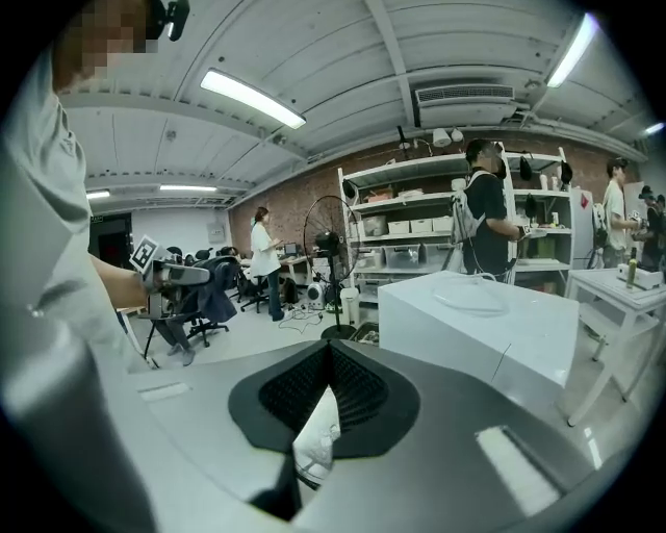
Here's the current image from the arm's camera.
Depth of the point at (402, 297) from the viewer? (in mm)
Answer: Its depth is about 362 mm.
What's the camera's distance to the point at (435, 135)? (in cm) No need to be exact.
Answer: Estimated at 132 cm.
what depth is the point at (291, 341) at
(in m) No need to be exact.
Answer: Close to 1.63 m.
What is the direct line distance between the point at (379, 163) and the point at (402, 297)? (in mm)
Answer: It comes to 2627 mm.
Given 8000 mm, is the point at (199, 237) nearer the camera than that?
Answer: Yes
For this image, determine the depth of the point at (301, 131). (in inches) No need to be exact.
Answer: Approximately 84 in.
